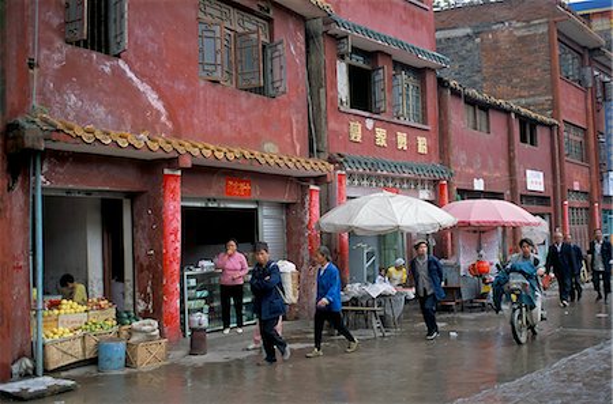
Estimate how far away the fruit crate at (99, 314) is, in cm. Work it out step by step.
Endpoints: (87, 315), (115, 312)
Physical span ~ 38.8 cm
Apparent span = sqrt((115 - 87)**2 + (315 - 312)**2) = 28 px
Focal length ~ 730 px
Depth = focal length * physical span / apparent span = 730 * 38.8 / 28 = 1011.6 cm
